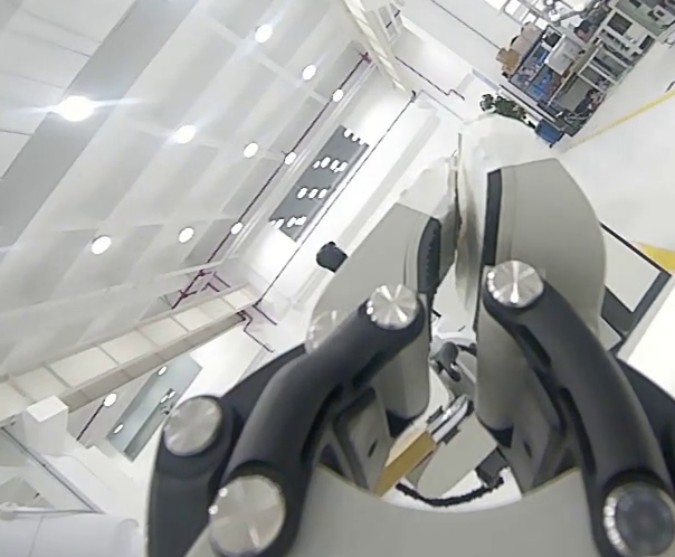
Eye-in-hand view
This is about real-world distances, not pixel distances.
point [358, 513] distance from point [329, 388] - 1.8 centimetres
point [265, 477] z distance from camera - 7.7 centimetres
range point [265, 477] to point [507, 321] - 4.5 centimetres
depth at point [358, 513] - 7.5 centimetres
